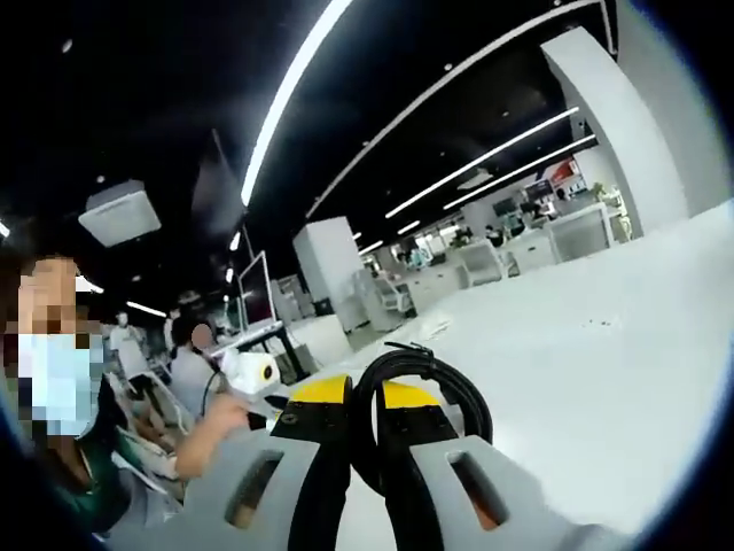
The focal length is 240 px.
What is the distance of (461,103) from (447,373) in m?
3.53

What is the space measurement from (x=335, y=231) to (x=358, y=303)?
1.61 m

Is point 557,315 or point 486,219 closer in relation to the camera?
point 557,315

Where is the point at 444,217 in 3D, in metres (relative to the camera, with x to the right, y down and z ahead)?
(1.732, -1.234, 5.019)

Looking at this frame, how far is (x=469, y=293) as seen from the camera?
0.99 meters

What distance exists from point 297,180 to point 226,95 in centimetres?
201.5

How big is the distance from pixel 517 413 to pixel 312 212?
4844mm

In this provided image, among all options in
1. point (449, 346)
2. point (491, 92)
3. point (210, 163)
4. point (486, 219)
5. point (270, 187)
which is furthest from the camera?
point (486, 219)

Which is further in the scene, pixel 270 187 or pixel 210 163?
pixel 270 187

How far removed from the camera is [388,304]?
11.854 ft

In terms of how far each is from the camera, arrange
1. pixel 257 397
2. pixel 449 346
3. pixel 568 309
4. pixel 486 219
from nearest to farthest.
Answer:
pixel 257 397 → pixel 568 309 → pixel 449 346 → pixel 486 219

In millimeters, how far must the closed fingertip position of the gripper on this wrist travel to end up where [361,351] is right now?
649

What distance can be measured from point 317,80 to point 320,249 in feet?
11.16

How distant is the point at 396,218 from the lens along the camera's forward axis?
530.1 centimetres

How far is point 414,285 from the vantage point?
316.0 centimetres

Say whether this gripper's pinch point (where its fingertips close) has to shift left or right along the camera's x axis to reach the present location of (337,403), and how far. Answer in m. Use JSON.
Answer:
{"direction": "left", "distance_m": 0.022}

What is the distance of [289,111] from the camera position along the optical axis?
2.04m

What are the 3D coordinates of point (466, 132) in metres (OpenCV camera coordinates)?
(1.617, -2.267, 3.162)

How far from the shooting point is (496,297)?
74.3cm

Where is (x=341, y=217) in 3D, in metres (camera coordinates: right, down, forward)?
(-0.535, -1.237, 5.214)

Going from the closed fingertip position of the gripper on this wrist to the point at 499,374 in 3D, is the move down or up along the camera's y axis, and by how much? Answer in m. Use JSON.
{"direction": "down", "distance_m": 0.106}

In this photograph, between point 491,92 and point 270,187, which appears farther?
point 270,187

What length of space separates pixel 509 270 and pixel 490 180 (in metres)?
3.41

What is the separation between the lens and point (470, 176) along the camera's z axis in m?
4.59

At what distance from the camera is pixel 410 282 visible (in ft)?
10.60

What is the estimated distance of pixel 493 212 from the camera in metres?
4.66

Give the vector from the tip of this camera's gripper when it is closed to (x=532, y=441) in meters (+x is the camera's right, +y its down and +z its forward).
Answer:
(0.162, 0.119, 0.031)
